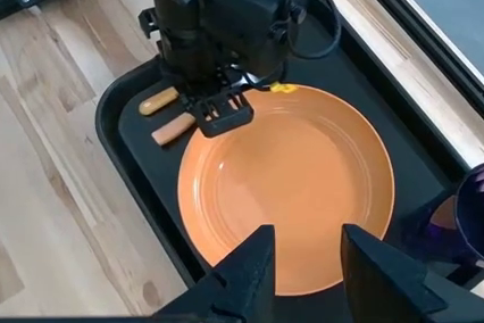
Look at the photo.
In the photo, the yellow-orange handle located at <165, 96> is found to the left of the gripper.
